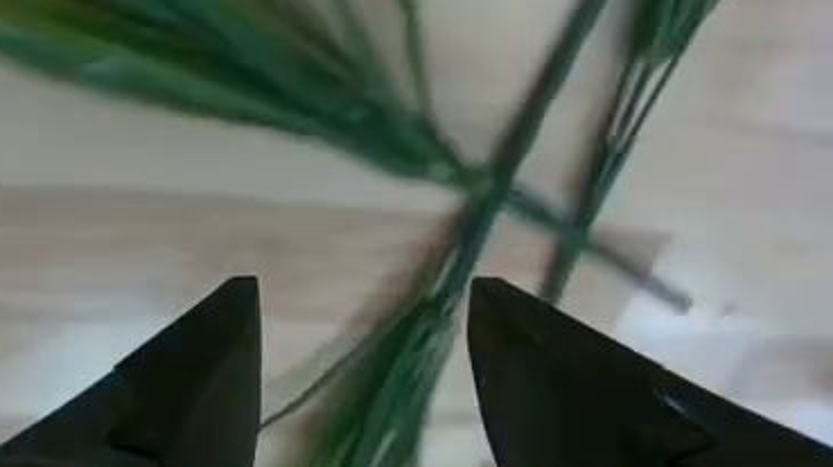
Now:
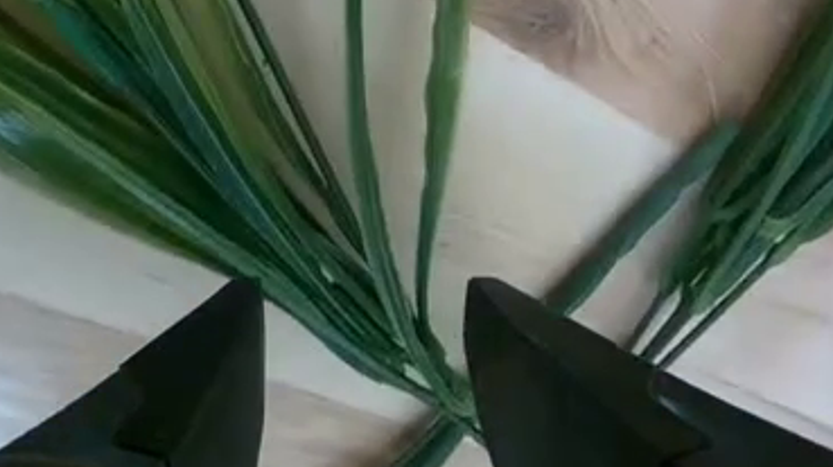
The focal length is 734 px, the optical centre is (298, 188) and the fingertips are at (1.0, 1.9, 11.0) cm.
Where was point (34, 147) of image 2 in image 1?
[125, 77]
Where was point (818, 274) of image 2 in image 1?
[766, 8]
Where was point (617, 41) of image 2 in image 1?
out of view
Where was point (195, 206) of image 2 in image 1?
[238, 88]
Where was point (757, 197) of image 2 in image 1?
out of view
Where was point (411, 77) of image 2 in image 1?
out of view
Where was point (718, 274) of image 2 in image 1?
[663, 31]
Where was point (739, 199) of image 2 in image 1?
out of view
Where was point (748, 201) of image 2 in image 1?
out of view
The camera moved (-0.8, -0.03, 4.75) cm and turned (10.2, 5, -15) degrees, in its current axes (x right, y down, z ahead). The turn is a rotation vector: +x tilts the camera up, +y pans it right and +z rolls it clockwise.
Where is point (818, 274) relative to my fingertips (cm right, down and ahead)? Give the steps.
In image 1: (766, 8)
Lens distortion: small
Corrected for the turn = (766, 8) rotated by (-10.2, -5, 15) degrees = (688, 256)
Disparity in x = 688 - 818 = -130 px
Pixels from centre = 688 - 298 = 390 px
Depth = (focal length · move right - pixels from centre · move ahead) / disparity = (734 · (-0.8) - 390 · 4.75) / (-130) = (-587.2 - 1852.5) / (-130) = -2439.7 / (-130) = 18.8 cm
Right of the camera ≈ 13.5 cm
Down from the camera ≈ 2.2 cm
Offset = (right, down, depth) - fingertips = (13.5, 2.2, 18.8) - (1.0, 1.9, 11.0) = (12.5, 0.3, 7.8) cm
Would closing now pinch that exact spot? no
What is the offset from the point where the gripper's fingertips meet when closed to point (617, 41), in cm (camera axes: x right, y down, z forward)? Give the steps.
In image 1: out of view, so can't triangulate
Depth ≈ 14.3 cm
Right of the camera = (x - centre x) · depth / focal length = (617 - 298) · 14.3 / 734 = 6.2 cm
Down from the camera = (y - centre y) · depth / focal length = (41 - 188) · 14.3 / 734 = -2.9 cm
Offset = (right, down, depth) - fingertips = (6.2, -2.9, 14.3) - (1.0, 1.9, 11.0) = (5.2, -4.8, 3.3) cm
Would closing now pinch that exact spot? no
